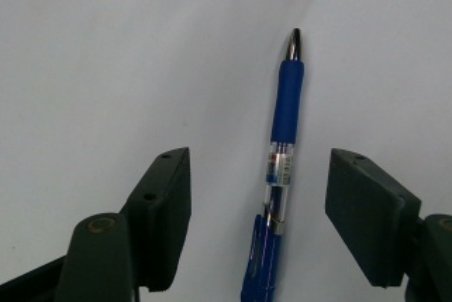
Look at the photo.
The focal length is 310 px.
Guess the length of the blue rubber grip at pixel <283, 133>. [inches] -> 1.5 inches
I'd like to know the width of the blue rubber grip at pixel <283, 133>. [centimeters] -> 1.1 centimeters
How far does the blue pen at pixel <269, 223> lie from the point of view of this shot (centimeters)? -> 14.7 centimeters
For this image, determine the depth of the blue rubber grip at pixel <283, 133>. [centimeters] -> 14.5 centimeters
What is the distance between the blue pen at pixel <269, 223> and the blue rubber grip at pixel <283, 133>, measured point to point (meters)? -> 0.044 meters
